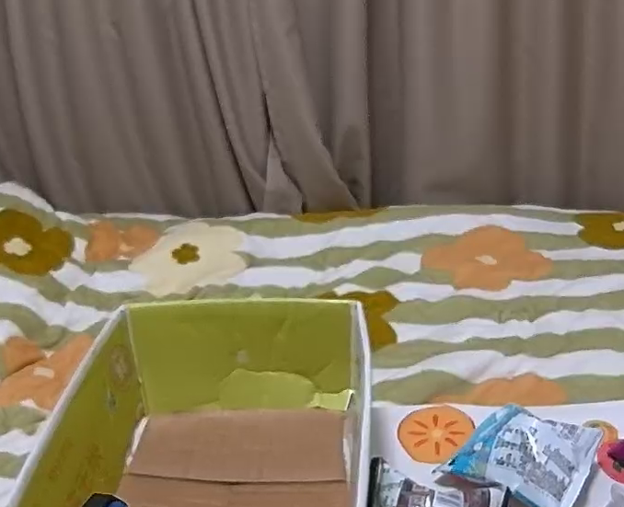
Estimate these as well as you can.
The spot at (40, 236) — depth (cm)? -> around 140.6 centimetres
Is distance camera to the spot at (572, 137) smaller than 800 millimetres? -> no
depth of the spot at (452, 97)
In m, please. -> around 1.457 metres
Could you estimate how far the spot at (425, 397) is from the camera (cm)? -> around 90.5 centimetres
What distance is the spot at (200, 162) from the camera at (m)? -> around 1.600 metres
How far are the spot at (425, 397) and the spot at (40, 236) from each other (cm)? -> around 108.9 centimetres
